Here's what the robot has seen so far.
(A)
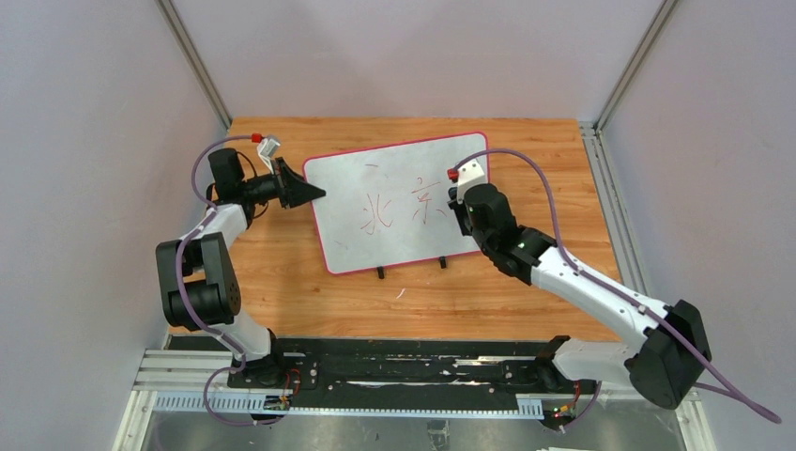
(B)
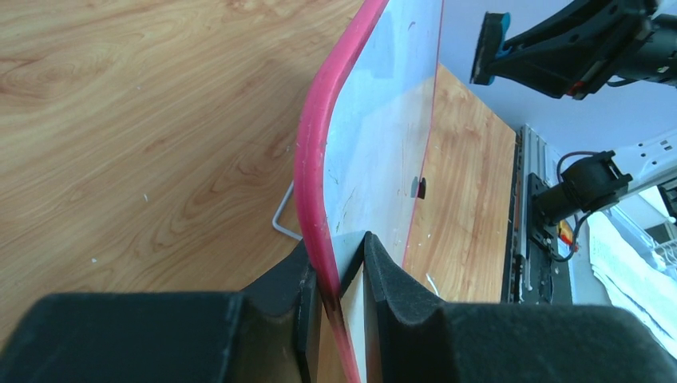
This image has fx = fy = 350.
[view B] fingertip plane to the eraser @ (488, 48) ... 0.252 m
